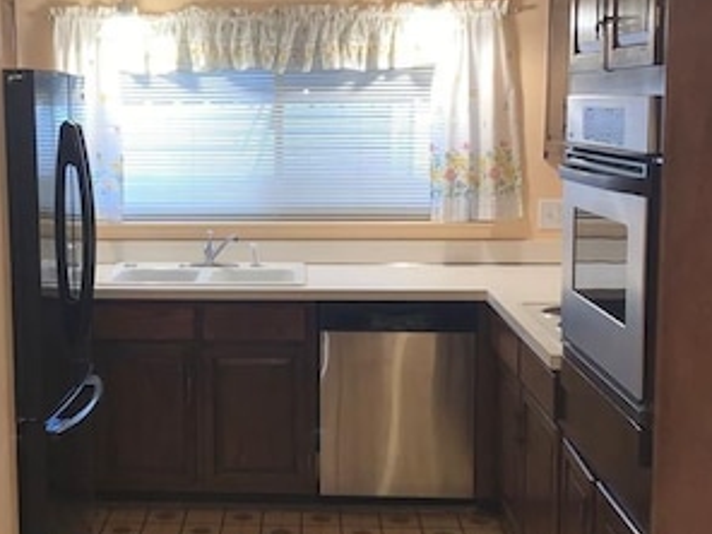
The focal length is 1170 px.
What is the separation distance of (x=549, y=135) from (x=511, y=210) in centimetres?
37

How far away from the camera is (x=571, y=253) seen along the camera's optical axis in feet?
9.42

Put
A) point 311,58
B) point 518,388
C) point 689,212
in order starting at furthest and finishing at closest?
point 311,58, point 518,388, point 689,212

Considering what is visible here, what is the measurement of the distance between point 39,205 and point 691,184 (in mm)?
1643

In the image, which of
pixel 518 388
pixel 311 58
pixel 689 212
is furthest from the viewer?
pixel 311 58

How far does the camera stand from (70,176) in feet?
10.9

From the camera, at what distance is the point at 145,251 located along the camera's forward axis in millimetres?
4819

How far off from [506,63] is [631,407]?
8.41 ft

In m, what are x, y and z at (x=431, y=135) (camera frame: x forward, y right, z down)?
(4.78, 0.30, -0.53)

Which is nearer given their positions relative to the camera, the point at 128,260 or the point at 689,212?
the point at 689,212

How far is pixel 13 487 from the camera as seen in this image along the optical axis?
3072 millimetres

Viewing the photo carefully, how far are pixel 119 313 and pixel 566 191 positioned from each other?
1869mm

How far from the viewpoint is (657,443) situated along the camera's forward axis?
7.60ft

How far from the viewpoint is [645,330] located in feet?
7.57

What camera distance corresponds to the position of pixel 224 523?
4.27 m

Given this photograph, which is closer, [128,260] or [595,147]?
[595,147]

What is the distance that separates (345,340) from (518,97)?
128 cm

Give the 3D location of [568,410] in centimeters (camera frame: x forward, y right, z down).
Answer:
(301, 53, 36)

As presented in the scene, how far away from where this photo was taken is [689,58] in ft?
7.26

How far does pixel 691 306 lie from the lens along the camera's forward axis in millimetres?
2282

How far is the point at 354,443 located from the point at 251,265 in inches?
35.9

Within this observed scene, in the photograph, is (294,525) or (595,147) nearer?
(595,147)

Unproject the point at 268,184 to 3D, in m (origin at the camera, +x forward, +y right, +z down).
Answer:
(4.87, -0.37, -0.35)
